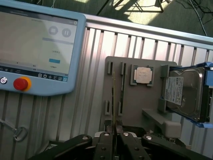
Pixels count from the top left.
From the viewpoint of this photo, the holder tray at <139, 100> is 15 in away.
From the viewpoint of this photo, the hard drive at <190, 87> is 10 in away.
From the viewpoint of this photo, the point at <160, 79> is 15 in away.
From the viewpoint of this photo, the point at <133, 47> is 15 in away.
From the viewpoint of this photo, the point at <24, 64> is 13 in away.
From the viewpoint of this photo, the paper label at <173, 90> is 12 in away.
